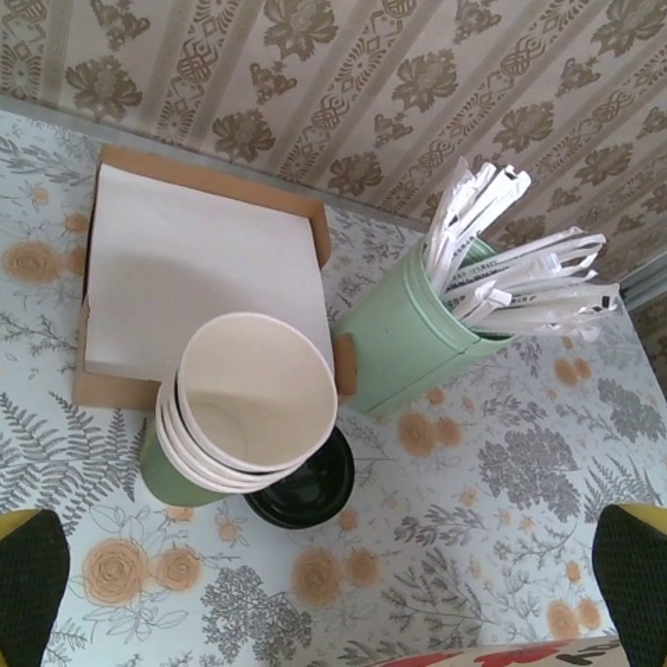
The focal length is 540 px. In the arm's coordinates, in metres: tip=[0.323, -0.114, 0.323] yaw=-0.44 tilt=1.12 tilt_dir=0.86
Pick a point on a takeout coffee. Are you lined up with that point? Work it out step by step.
Takeout coffee: pixel (259, 396)
Spot straight below the gripper: (76, 648)
Error right in the image ≈ 0.068 m
Error up in the image ≈ 0.140 m
Image right, in the arm's axes = (cos(yaw), sin(yaw)) = (cos(-0.44), sin(-0.44)) = (0.905, -0.426)
Image up, in the arm's axes = (-sin(yaw), cos(yaw)) = (0.426, 0.905)
Move = error right · image right + error up · image up = 0.068 · (0.905, -0.426) + 0.140 · (0.426, 0.905) = (0.121, 0.098) m
Target = tip + move = (0.323, -0.114) + (0.121, 0.098) = (0.444, -0.016) m
Length of the move = √(0.121² + 0.098²) = 0.156 m
Lined up (within 0.02 m)? 0.156 ≥ 0.02, so no
